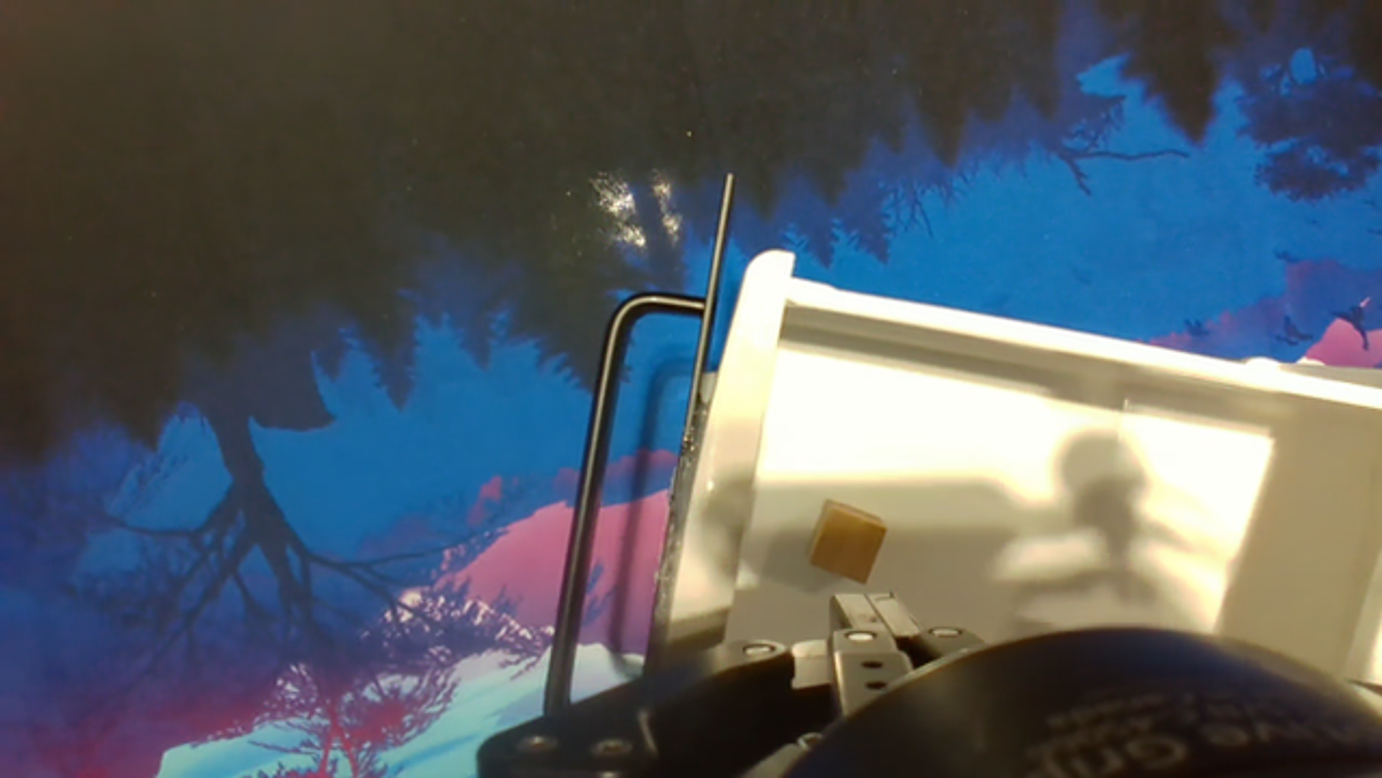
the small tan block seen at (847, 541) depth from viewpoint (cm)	31
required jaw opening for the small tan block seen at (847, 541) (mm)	21
